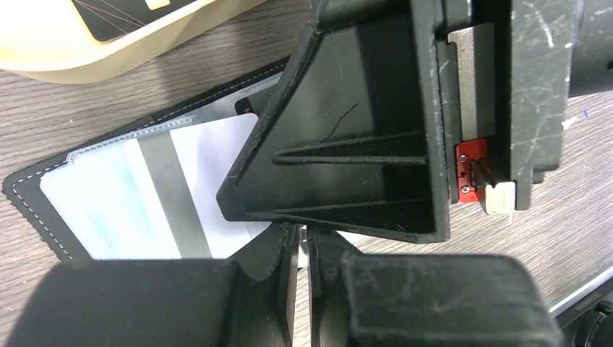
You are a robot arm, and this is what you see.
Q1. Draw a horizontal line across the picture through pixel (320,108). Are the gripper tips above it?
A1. No

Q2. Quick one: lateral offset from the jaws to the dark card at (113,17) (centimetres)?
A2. 7.1 centimetres to the left

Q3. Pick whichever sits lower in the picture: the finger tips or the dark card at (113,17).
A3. The finger tips

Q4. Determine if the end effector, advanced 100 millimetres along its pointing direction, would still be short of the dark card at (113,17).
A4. No

